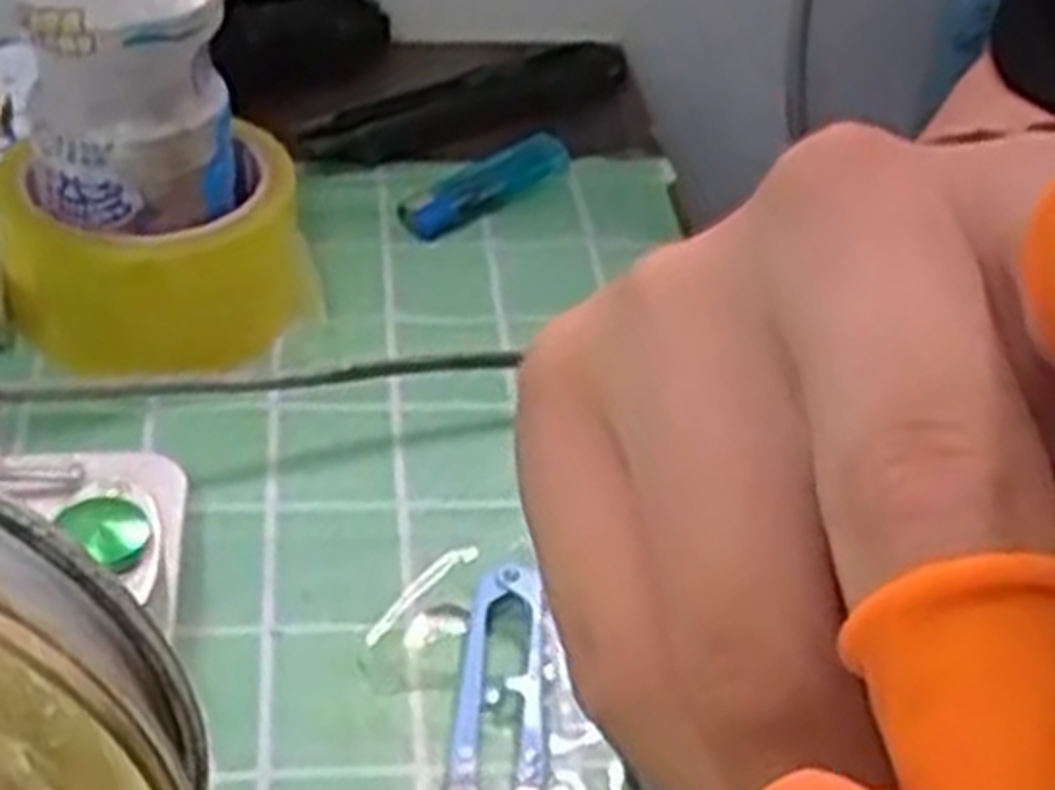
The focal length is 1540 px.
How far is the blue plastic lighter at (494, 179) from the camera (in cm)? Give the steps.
Edges: (404, 225), (565, 146)
Physical size ≈ 7.0 cm
Apparent size = √((565 − 404)² + (225 − 146)²) = 179 px
Depth = focal length × physical size ÷ apparent size = 1540 × 7.0 ÷ 179 = 60.2 cm
